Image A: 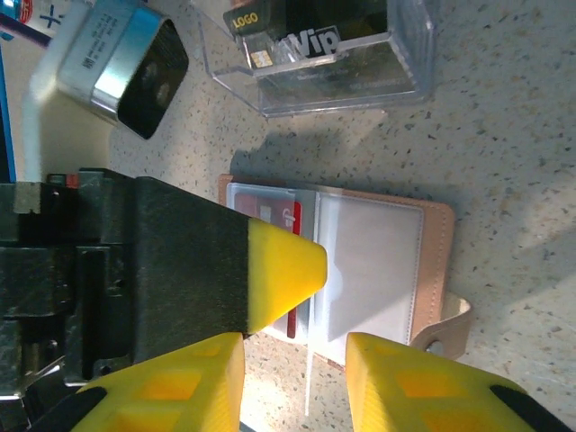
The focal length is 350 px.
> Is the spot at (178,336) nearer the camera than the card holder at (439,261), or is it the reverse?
spot at (178,336)
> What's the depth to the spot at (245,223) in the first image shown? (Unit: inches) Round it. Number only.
4
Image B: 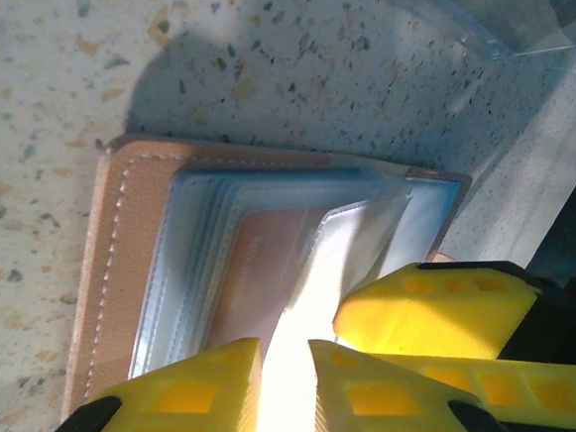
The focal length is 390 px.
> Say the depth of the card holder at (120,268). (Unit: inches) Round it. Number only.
3
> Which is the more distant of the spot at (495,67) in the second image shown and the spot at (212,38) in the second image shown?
spot at (495,67) in the second image shown
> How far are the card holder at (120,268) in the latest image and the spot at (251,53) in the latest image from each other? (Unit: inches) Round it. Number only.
2
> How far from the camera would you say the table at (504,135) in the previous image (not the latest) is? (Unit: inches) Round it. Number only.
6
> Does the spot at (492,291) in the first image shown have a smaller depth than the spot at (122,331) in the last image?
no
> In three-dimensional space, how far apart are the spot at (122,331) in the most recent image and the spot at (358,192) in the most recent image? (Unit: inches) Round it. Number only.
3
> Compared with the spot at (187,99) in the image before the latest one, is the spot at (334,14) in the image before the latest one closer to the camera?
yes
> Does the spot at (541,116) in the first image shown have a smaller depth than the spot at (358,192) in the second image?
no
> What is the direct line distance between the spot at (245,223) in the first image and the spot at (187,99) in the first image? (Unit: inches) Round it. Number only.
8
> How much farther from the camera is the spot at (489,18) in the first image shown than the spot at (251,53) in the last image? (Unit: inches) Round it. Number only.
3
